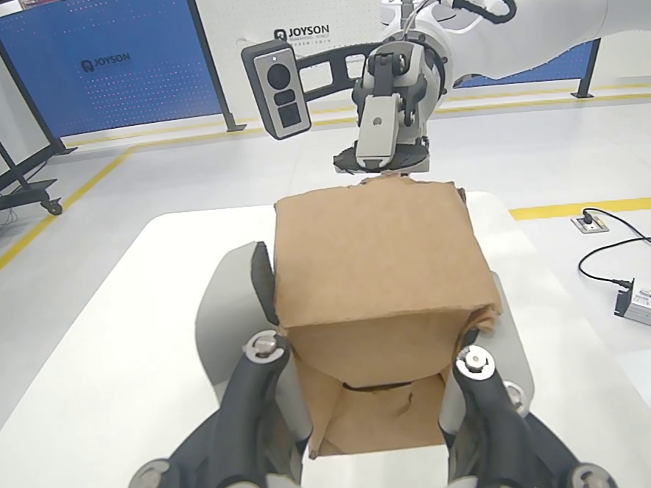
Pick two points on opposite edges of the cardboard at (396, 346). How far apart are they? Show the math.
True span ≈ 10.3 cm
Edges: (361, 183), (418, 445)
Span in the image = √((418 − 361)² + (445 − 183)²) = 268 px
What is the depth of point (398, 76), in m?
0.23
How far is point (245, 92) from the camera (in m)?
2.69
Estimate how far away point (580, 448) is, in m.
0.28
